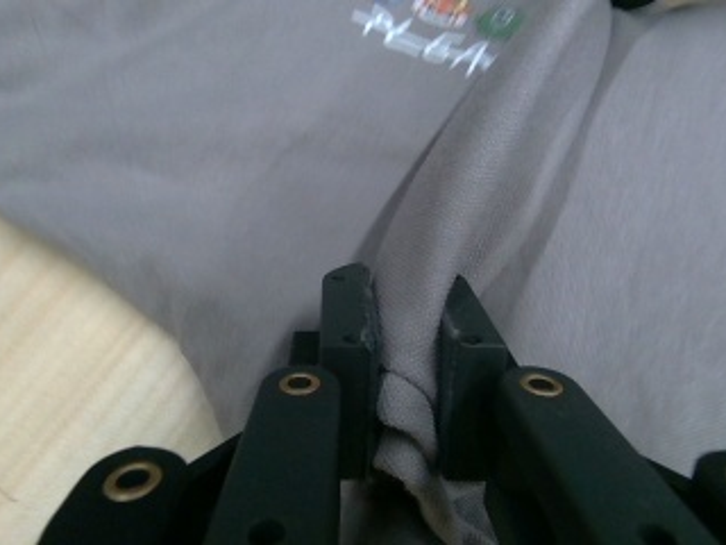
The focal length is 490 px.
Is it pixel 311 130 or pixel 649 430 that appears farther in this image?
pixel 311 130

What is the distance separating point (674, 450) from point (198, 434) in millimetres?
105

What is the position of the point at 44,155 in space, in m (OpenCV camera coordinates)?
(-0.107, -0.039, 0.161)

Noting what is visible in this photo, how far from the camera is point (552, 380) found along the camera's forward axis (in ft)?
0.24

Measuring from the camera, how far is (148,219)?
14.8 centimetres

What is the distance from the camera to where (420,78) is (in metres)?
0.18

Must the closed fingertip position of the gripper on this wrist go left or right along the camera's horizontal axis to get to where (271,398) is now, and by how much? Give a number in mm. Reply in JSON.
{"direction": "left", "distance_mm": 19}

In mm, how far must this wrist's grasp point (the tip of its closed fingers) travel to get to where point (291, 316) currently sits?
28

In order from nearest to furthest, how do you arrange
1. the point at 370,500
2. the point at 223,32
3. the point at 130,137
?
the point at 370,500
the point at 130,137
the point at 223,32

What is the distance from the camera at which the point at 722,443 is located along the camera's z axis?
4.11 inches

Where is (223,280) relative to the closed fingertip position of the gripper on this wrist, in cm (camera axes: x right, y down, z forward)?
(-4.4, -0.5, 2.1)

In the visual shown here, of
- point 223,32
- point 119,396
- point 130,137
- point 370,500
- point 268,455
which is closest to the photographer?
point 268,455

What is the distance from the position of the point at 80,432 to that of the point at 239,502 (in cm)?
10.1

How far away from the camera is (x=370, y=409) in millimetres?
81

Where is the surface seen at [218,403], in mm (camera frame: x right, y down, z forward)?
(-34, 30, 113)

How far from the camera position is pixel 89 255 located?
0.14m

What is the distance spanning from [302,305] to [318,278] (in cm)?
1.1

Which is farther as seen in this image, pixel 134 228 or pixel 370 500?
pixel 134 228

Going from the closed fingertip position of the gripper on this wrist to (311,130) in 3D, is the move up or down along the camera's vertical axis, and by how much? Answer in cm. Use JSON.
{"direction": "up", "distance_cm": 5.6}

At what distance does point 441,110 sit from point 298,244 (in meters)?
0.07

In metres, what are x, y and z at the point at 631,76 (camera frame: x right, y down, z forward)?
(0.094, -0.069, 0.175)

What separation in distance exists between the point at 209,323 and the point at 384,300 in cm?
5.0

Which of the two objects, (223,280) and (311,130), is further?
(311,130)

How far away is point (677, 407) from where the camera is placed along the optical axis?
0.11m

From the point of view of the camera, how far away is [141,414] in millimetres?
130

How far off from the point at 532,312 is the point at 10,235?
15.8 centimetres

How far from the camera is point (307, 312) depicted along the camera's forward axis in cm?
12.8
